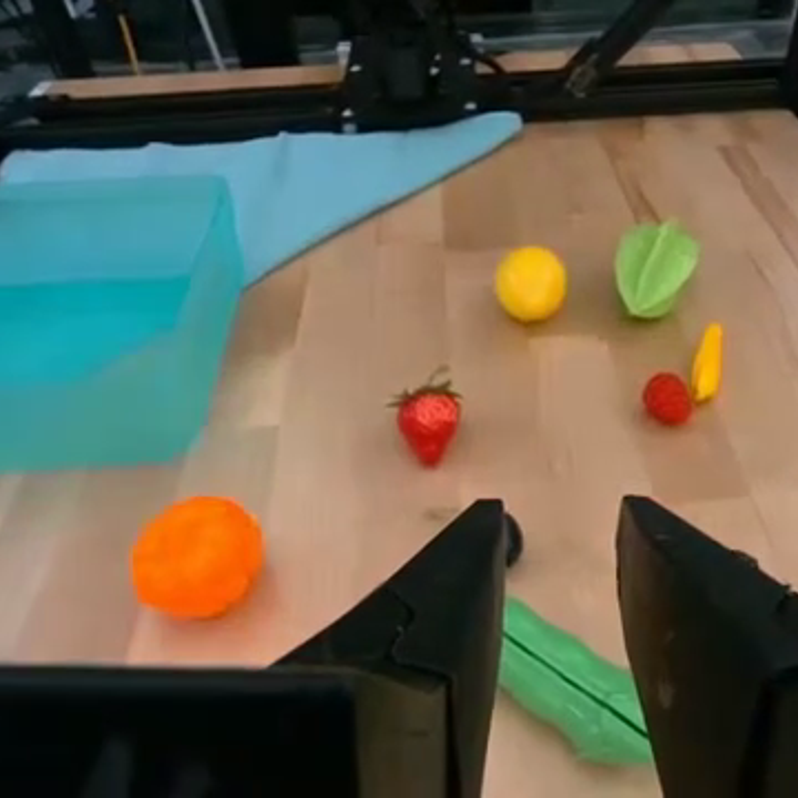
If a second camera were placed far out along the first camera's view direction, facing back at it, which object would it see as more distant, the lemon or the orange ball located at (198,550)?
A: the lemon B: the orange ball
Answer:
B: the orange ball
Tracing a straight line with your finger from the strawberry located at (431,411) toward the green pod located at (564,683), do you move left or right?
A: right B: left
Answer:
A: right
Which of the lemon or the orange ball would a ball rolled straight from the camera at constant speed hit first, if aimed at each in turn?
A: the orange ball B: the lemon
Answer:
A: the orange ball
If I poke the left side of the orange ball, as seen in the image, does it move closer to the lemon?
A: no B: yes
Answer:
B: yes
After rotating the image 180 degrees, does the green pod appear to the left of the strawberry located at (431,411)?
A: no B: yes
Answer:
B: yes
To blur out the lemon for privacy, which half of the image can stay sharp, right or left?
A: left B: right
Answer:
A: left
